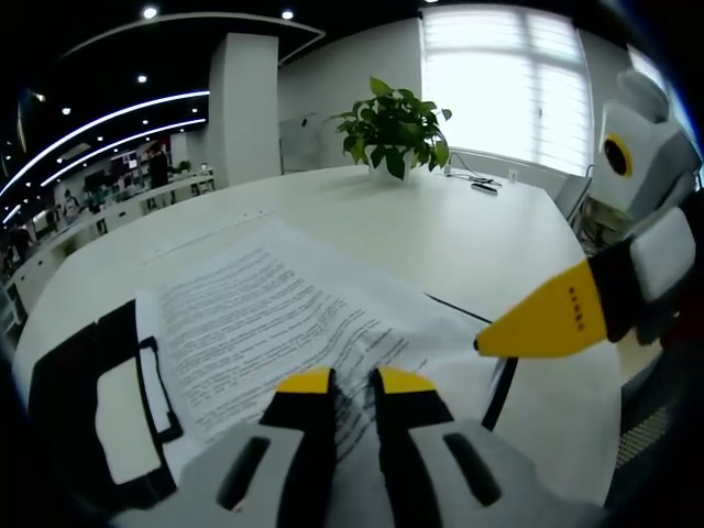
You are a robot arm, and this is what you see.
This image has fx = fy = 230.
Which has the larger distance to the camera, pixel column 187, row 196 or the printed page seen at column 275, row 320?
pixel column 187, row 196

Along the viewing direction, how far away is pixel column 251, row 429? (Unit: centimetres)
around 5.2cm

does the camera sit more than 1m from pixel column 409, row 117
no

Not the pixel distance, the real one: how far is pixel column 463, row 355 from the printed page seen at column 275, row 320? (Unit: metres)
around 0.130m

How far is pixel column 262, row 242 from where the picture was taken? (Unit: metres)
around 0.290m

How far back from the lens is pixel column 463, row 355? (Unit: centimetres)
around 12.1cm

